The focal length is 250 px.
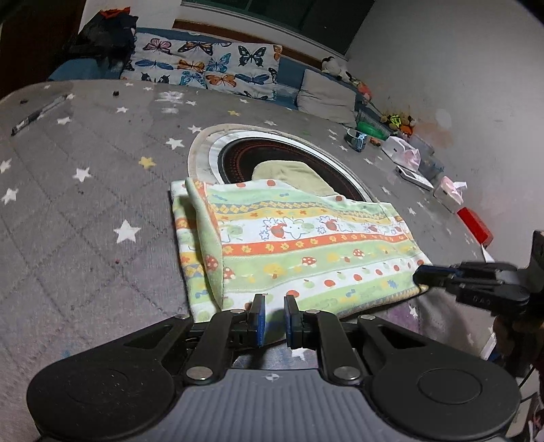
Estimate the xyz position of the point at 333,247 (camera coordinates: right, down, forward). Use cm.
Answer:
(5.6, 0.8, 23.7)

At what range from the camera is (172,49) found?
126.3 centimetres

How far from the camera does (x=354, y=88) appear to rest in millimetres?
2127

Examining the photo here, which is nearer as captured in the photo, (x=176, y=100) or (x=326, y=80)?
(x=176, y=100)

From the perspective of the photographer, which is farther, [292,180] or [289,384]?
[292,180]

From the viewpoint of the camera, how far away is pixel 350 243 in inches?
9.86

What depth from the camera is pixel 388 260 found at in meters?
0.26

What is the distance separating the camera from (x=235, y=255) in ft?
0.62

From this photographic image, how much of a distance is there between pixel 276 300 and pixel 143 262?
0.338ft

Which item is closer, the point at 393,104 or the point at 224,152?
the point at 224,152

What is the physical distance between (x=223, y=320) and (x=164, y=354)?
33 millimetres

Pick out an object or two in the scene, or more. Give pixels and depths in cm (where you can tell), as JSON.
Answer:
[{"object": "round dark cooktop", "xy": [240, 161], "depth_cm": 32.9}, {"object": "pen", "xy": [36, 114]}, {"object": "red box", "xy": [474, 229]}, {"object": "remote", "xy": [412, 175], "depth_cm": 60.9}]

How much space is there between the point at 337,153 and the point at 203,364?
1.643 ft

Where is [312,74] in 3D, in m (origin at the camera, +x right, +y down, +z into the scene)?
(0.338, -1.429, 1.846)

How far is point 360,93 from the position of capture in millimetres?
2171

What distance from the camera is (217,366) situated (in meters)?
0.06

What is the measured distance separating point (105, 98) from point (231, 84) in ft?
4.85

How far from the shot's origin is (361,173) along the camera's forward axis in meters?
0.46
